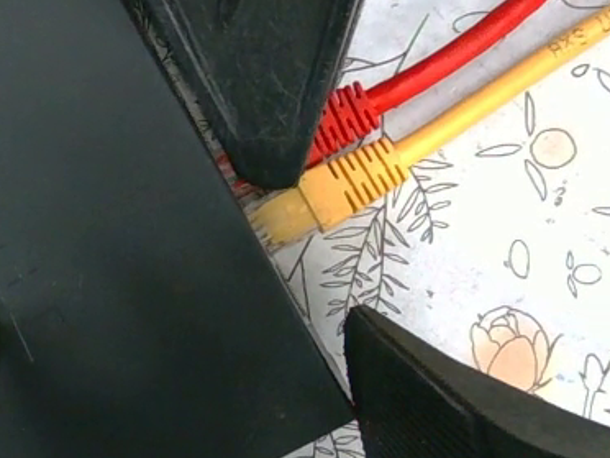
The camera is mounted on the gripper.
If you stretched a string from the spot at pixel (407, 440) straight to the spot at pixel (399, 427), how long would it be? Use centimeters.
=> About 0.4 centimeters apart.
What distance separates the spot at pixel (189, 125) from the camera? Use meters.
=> Estimated at 0.146 meters.
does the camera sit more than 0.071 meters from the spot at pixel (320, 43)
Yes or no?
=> yes
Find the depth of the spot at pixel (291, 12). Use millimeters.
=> Looks like 134 millimeters.
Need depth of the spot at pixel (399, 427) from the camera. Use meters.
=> 0.117 meters, roughly.
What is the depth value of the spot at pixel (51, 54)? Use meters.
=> 0.150 meters.
